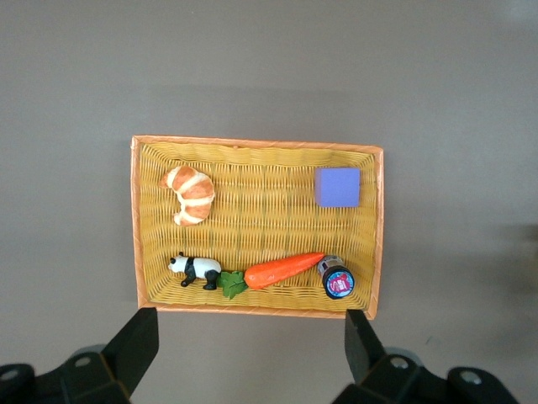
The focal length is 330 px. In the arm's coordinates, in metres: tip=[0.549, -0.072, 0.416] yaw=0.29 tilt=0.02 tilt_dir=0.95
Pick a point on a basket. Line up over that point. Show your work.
Basket: at (266, 218)
Going straight down, the gripper lands at: (263, 222)
Gap right in the picture ≈ 0.004 m
Gap up in the picture ≈ 0.007 m
Picture right, in the arm's axes = (cos(yaw), sin(yaw)) = (cos(0.29), sin(0.29)) = (0.958, 0.286)
Picture up, in the arm's axes = (-sin(yaw), cos(yaw)) = (-0.286, 0.958)
Move = gap right × picture right + gap up × picture up = 0.004 × (0.958, 0.286) + 0.007 × (-0.286, 0.958) = (0.002, 0.008) m
Goal = tip + move = (0.549, -0.072) + (0.002, 0.008) = (0.551, -0.064) m
Length of the move = √(0.002² + 0.008²) = 0.008 m
Already lined up (within 0.02 m)? 0.008 < 0.02, so yes
